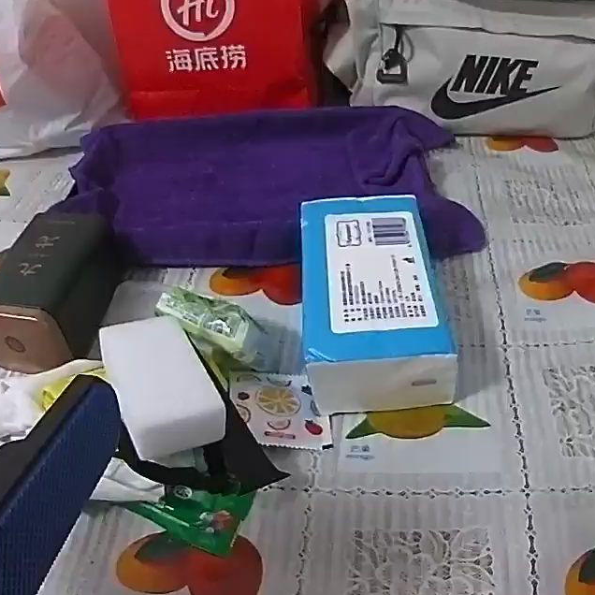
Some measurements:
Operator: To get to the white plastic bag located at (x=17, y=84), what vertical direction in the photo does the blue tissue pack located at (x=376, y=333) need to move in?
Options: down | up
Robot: up
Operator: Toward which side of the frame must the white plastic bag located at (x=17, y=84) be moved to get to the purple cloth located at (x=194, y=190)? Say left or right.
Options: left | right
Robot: right
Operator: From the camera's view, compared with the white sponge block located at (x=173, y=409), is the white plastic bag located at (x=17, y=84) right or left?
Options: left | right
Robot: left
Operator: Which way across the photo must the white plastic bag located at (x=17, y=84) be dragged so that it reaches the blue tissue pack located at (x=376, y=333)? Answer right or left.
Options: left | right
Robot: right
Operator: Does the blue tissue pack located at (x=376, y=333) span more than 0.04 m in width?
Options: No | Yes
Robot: Yes
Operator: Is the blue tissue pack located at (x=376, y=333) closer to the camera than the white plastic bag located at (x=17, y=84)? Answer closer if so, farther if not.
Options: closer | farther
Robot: closer
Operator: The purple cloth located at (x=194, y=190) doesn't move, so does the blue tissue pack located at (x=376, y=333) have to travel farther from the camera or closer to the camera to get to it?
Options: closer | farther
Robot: farther
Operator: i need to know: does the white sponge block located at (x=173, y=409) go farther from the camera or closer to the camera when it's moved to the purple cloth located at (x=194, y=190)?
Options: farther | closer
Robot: farther
